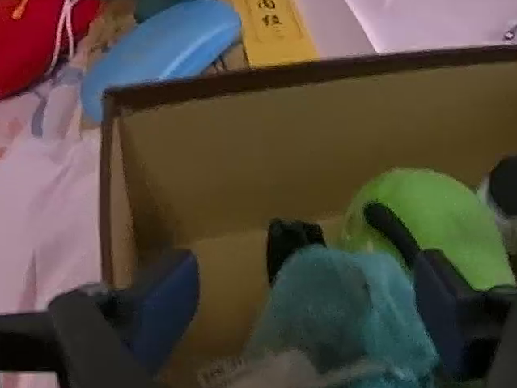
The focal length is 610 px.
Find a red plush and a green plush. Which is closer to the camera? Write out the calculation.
Red plush: at (15, 37), depth ≈ 40.0 cm
Green plush: at (428, 208), depth ≈ 26.0 cm
Comparison: 26.0 < 40.0
Closer to the camera: green plush
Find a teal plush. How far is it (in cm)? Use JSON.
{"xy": [347, 322], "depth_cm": 19.7}
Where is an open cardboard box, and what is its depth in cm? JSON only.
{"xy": [233, 159], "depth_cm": 29.4}
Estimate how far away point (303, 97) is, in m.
0.285
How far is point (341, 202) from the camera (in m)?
0.340
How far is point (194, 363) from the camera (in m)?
0.264
